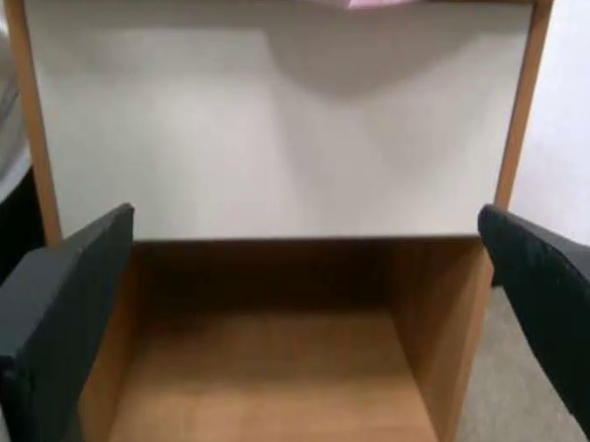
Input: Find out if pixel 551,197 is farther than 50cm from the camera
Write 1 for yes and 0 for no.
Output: 1
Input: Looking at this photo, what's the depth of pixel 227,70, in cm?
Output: 30cm
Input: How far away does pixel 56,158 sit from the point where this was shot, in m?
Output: 0.31m
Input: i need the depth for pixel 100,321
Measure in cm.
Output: 10cm
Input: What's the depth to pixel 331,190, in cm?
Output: 34cm
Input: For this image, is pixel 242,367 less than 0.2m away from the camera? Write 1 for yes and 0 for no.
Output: 0
